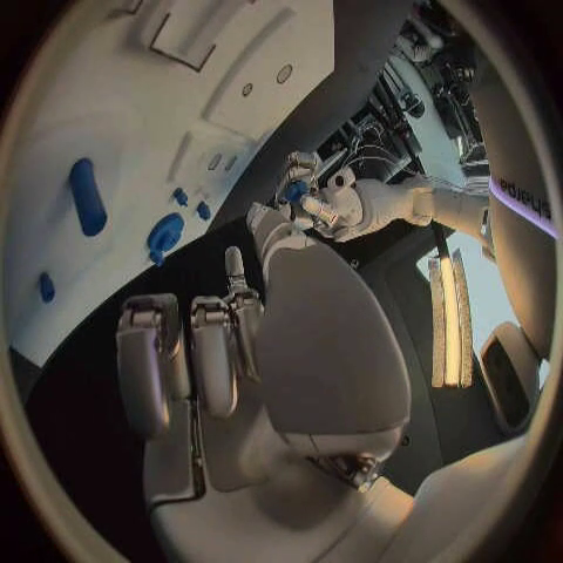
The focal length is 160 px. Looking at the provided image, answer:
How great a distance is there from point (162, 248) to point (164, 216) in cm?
3.9

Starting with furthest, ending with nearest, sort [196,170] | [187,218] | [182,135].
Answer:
[187,218] → [196,170] → [182,135]

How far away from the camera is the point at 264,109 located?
0.16 metres

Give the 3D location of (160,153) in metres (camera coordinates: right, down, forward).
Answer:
(-0.103, -0.091, 0.099)

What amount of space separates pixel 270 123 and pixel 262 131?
0.055 feet

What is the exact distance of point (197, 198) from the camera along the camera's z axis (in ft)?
0.72

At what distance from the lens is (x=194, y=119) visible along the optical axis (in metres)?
0.10

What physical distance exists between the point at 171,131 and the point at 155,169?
0.110 ft

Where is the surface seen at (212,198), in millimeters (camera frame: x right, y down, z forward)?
(-120, -124, 266)

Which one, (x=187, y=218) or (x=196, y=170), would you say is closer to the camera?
(x=196, y=170)

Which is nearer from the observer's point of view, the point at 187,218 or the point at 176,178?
the point at 176,178

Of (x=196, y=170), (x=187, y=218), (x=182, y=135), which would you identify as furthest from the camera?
(x=187, y=218)

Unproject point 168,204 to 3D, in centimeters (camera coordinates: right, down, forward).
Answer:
(-14.0, -8.0, 16.7)

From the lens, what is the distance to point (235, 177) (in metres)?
0.27

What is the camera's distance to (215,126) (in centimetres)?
12.6

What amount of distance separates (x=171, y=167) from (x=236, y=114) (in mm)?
81

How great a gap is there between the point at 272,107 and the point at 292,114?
7.6 cm

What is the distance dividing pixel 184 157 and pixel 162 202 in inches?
2.31

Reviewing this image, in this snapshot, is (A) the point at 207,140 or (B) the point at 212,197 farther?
(B) the point at 212,197

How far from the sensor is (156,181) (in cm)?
12.0

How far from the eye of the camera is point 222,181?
24.1 centimetres

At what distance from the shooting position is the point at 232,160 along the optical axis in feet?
0.67

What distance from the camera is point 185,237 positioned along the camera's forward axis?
0.955 ft
